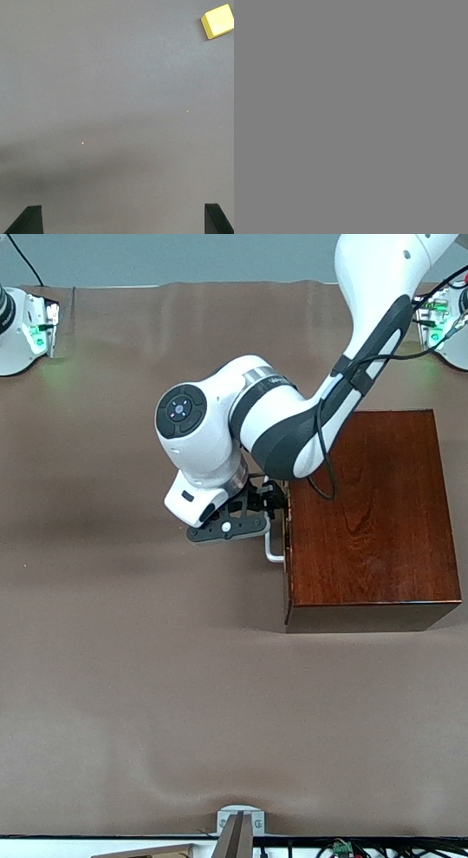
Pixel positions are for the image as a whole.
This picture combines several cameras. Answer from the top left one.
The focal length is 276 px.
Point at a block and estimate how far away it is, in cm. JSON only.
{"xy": [219, 21], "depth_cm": 54.6}
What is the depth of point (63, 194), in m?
0.640
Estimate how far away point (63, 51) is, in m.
0.605
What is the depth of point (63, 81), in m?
0.612
